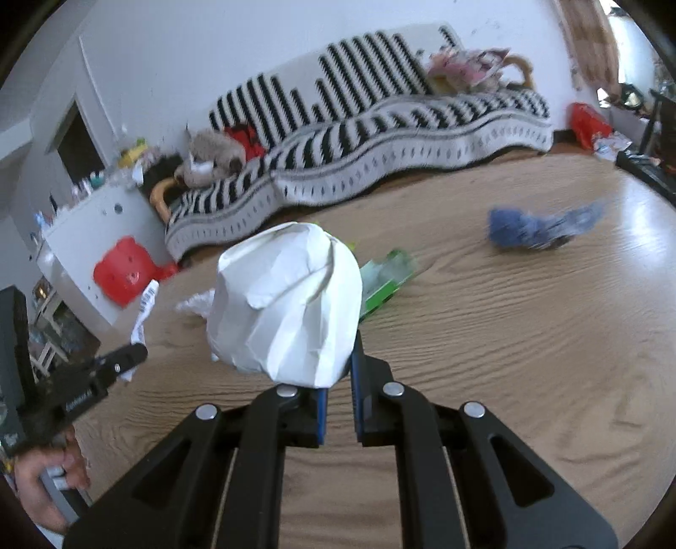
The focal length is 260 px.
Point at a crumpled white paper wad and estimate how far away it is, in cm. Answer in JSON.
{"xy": [285, 306], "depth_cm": 8.3}
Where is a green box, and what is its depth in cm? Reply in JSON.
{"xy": [387, 279], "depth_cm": 19.8}
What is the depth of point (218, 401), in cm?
20.5
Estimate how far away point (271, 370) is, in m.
0.079
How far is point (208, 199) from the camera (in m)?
0.881
